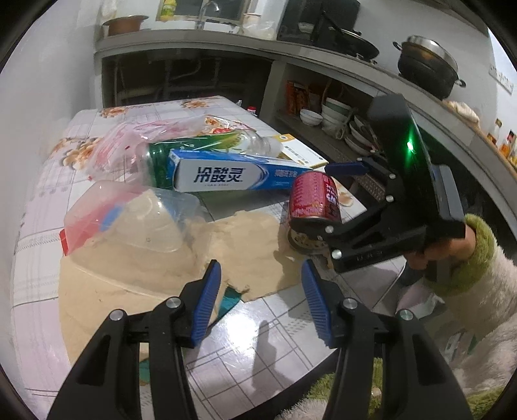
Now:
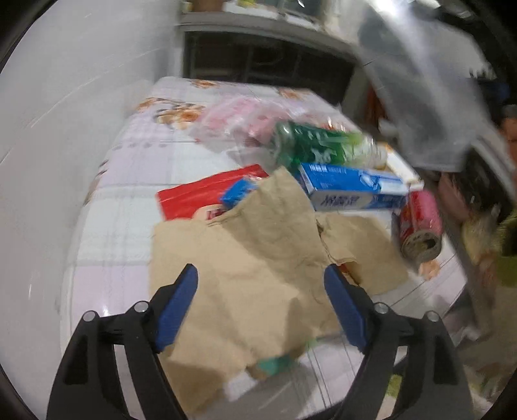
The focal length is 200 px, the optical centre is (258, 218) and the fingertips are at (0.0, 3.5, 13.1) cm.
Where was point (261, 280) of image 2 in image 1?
[135, 293]
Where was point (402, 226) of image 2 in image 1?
[289, 218]
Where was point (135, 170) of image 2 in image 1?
[42, 218]
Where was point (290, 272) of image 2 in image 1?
[159, 284]
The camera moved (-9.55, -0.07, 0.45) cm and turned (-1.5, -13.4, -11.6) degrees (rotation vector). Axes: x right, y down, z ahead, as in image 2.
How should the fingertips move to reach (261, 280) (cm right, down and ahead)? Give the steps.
Match in image 1: (135, 293)
Lens distortion: too large to triangulate
Estimated depth ≈ 14.8 cm
Right of the camera = (x - centre x) × depth / focal length = (261 - 258) × 14.8 / 200 = 0.2 cm
Down from the camera = (y - centre y) × depth / focal length = (280 - 218) × 14.8 / 200 = 4.6 cm
From the fingertips = (right, down, depth) - fingertips = (0.2, 4.6, 14.8) - (0.0, 3.5, 13.1) = (0.2, 1.1, 1.7) cm
Between the fingers? maybe
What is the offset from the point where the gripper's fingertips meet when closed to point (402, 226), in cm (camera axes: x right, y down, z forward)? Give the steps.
Match in image 1: (289, 218)
Lens distortion: too large to triangulate
Estimated depth ≈ 21.2 cm
Right of the camera ≈ 18.8 cm
Down from the camera ≈ 1.1 cm
From the fingertips = (right, down, depth) - fingertips = (18.8, 1.1, 21.2) - (0.0, 3.5, 13.1) = (18.8, -2.4, 8.1) cm
Between the fingers? no
